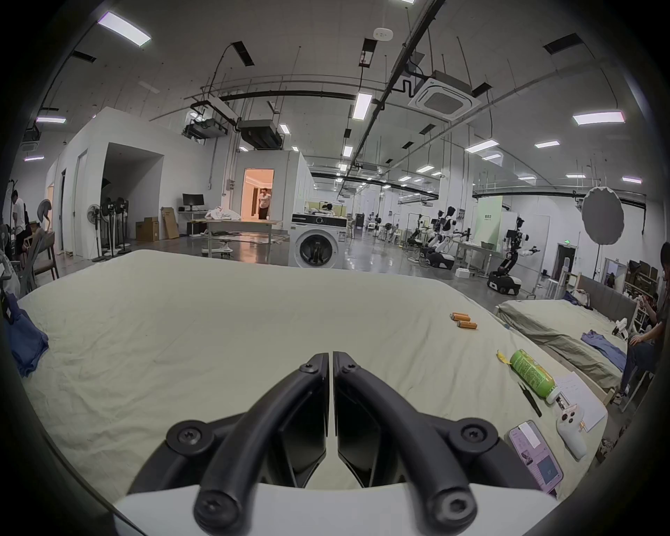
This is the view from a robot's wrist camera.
the surface at column 225, row 205 depth	19.4 feet
the surface at column 196, row 298 depth	1.7 feet
the surface at column 235, row 348 depth	1.2 feet
